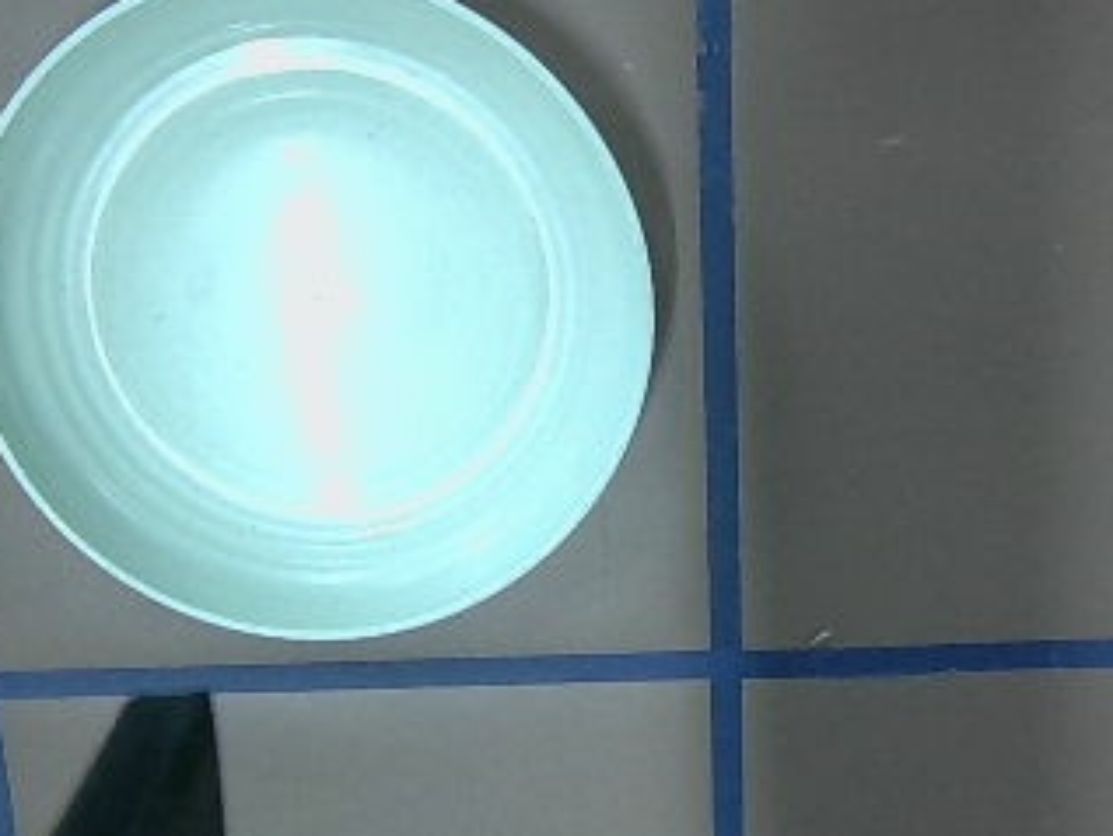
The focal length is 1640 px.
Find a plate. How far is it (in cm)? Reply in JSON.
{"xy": [309, 302], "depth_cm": 47.9}
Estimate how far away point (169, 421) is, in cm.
48.9
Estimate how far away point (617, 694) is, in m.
0.518
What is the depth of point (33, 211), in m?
0.464
